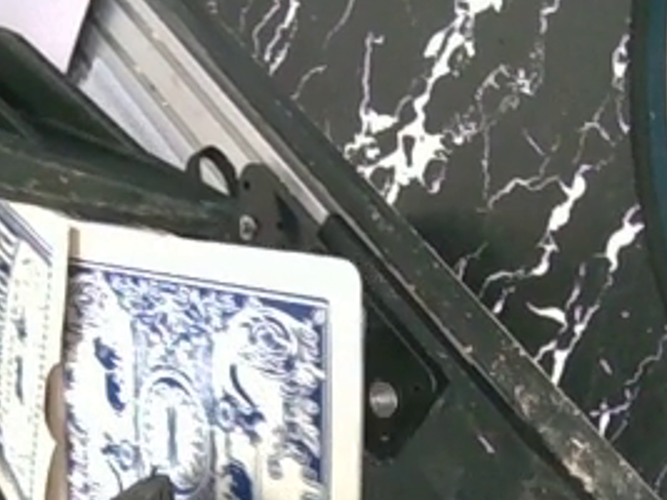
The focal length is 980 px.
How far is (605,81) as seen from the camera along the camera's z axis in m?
0.45

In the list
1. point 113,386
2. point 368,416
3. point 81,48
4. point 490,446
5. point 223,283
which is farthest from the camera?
point 81,48

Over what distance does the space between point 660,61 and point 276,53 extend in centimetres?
25.6

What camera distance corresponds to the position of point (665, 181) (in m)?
0.42

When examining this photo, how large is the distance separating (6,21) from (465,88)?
37.2 centimetres

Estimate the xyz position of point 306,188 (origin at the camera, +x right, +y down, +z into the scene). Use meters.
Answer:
(-0.016, -0.035, 0.600)

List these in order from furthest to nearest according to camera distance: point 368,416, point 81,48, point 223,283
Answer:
point 81,48 > point 368,416 > point 223,283

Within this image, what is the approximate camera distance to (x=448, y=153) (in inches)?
20.32

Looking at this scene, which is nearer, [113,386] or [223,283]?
[223,283]

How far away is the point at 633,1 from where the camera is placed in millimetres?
434

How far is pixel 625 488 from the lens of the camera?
448 mm

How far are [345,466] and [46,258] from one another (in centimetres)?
8.0

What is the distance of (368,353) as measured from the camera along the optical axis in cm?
55.1

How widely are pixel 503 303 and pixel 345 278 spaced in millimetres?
379

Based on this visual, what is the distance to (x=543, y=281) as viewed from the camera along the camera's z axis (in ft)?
1.56

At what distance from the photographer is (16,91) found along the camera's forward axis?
0.737 feet

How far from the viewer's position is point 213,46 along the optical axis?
65.7 cm

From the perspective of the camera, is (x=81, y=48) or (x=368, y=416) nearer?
(x=368, y=416)

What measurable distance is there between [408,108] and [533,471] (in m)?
0.20

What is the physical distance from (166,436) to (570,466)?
356mm

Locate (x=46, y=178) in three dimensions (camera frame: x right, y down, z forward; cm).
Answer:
(-5.2, -1.2, 18.2)

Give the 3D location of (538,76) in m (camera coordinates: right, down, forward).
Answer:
(0.097, -0.081, 0.475)
